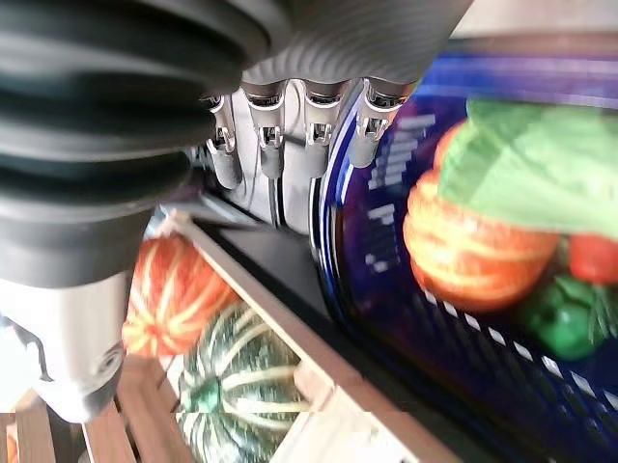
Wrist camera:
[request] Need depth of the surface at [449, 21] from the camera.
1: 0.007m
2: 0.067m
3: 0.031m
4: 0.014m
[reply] 2
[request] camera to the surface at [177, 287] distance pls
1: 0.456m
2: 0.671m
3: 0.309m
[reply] 1
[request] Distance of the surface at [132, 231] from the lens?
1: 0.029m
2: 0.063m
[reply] 2
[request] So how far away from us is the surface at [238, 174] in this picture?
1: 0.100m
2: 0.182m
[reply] 2
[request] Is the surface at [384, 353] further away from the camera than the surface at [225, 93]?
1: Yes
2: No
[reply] 1
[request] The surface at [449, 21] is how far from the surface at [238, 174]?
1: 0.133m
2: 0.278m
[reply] 1
